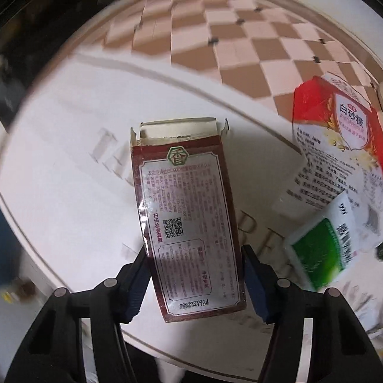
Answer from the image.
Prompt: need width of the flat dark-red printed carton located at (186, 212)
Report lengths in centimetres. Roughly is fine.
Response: Close to 6 cm.

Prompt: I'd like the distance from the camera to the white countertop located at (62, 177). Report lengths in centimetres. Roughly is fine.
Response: It's roughly 16 cm from the lens.

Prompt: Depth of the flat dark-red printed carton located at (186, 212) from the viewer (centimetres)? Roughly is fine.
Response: The flat dark-red printed carton located at (186, 212) sits about 10 cm away.

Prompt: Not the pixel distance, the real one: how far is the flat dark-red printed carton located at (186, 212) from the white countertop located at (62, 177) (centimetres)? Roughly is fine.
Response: It comes to 16 cm.

